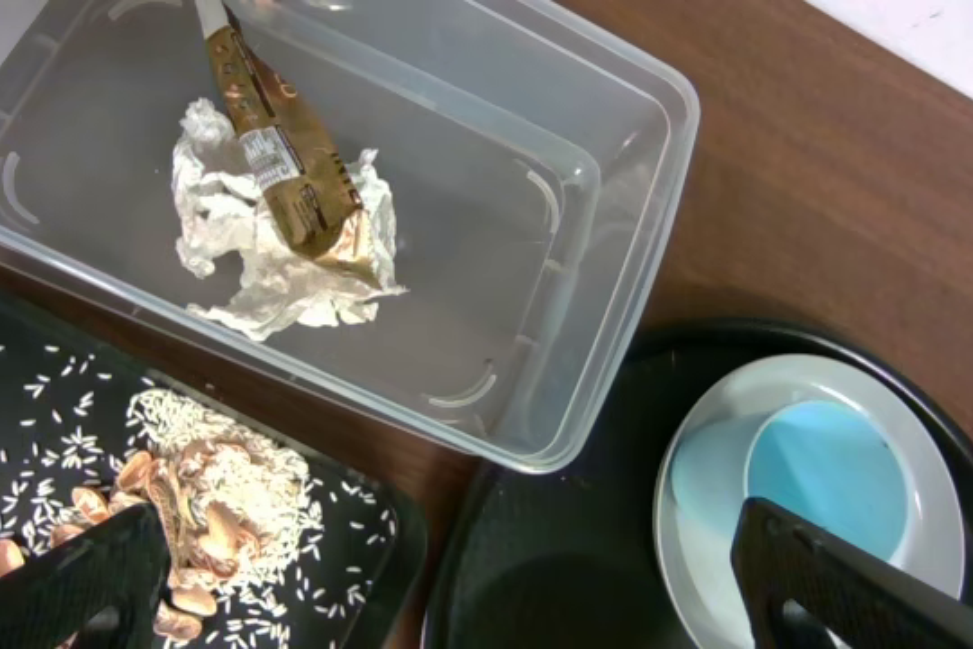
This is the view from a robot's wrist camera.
What advance is still needed to bring the fingertips level with the white tissue @ (x=296, y=291) (cm)? Round it.
Answer: 17
how far ahead along the gripper direction is the shallow black tray @ (x=548, y=575)
(Unit: cm) Round it.
Answer: 15
Robot self-check: advance 22 cm in gripper direction; still short of the blue cup @ (x=804, y=457)? Write 1 for yes and 0 for no.
Answer: 0
